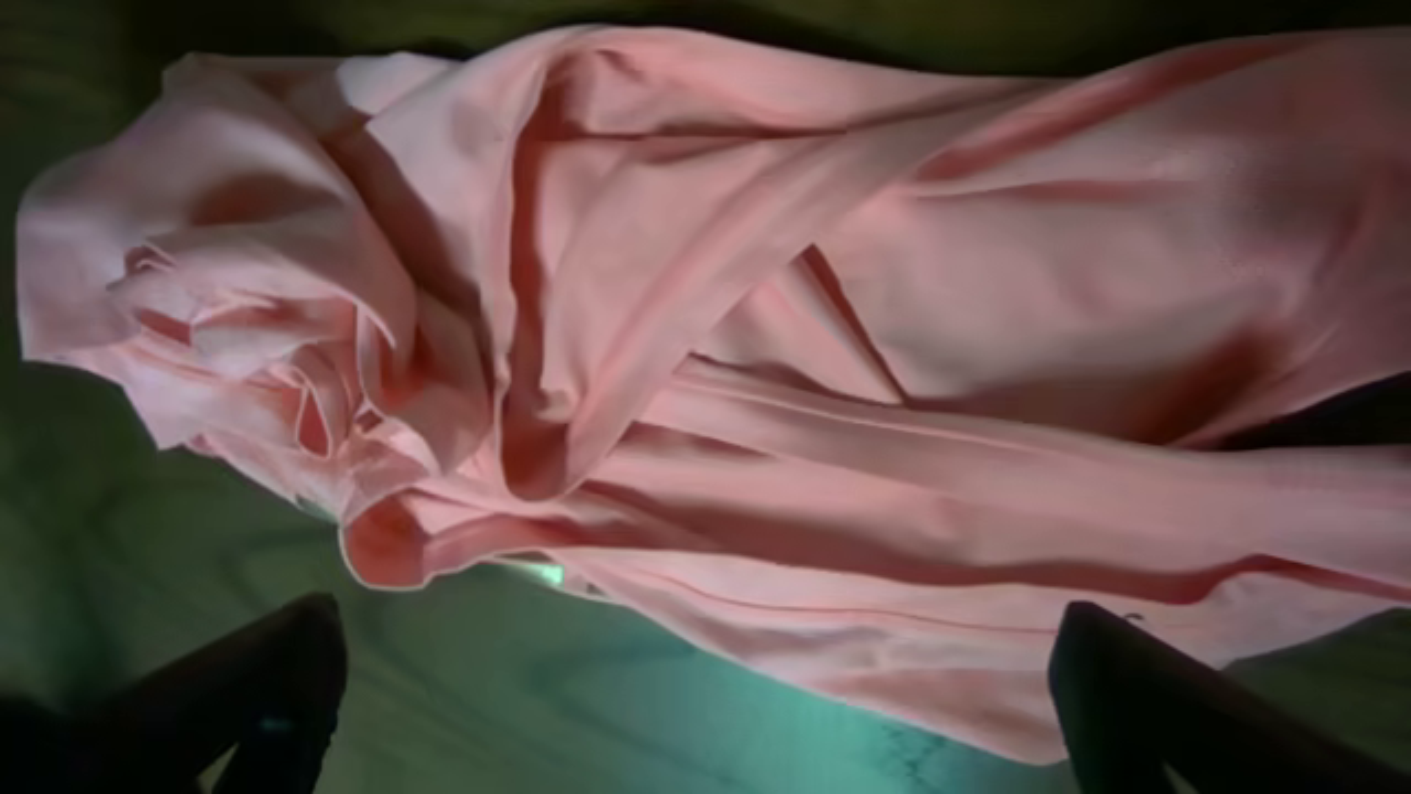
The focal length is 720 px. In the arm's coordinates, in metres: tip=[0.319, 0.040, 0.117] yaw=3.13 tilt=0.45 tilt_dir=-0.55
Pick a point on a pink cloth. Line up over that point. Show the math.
Pink cloth: at (785, 331)
Where the gripper would land: (857, 448)
Gap right in the image: about -0.022 m
Gap up in the image: about 0.031 m
Image right, in the arm's axes = (cos(yaw), sin(yaw)) = (cos(3.13), sin(3.13)) = (-1.000, 0.012)
Image up, in the arm's axes = (-sin(yaw), cos(yaw)) = (-0.012, -1.000)
Move = gap right * image right + gap up * image up = -0.022 * (-1.000, 0.012) + 0.031 * (-0.012, -1.000) = (0.022, -0.031) m
Goal = tip + move = (0.319, 0.040) + (0.022, -0.031) = (0.341, 0.009) m
Distance to move = sqrt(0.022^2 + (-0.031)^2) = 0.038 m
Lined up to begin with (within 0.02 m)? 0.038 >= 0.02, so no
